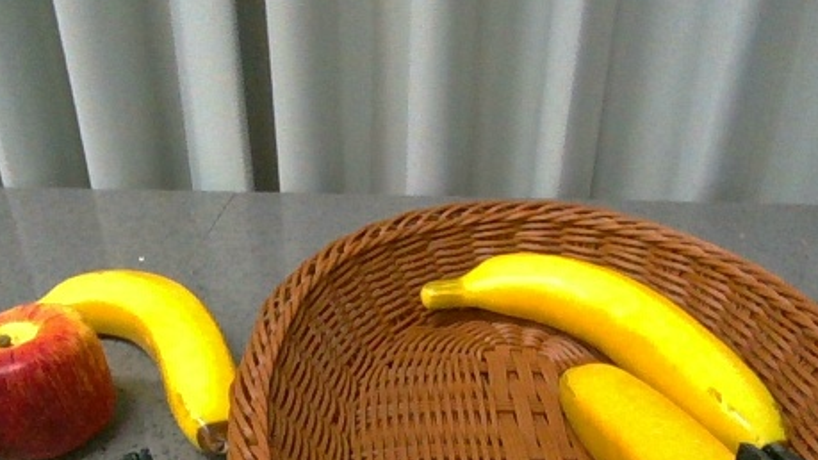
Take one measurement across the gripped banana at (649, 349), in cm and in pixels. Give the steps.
Physical size: about 16.5 cm
Endpoints: (475, 267), (777, 409)
Apparent size = sqrt((777 - 475)^2 + (409 - 267)^2) = 334 px
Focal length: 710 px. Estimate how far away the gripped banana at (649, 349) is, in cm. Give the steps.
Distance from the camera = focal length * physical size / apparent size = 710 * 16.5 / 334 = 35.1 cm
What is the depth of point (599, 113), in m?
0.61
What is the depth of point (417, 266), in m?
0.41
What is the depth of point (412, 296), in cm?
40.5
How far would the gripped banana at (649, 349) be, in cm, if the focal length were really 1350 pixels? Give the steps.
Distance from the camera = focal length * physical size / apparent size = 1350 * 16.5 / 334 = 66.7 cm
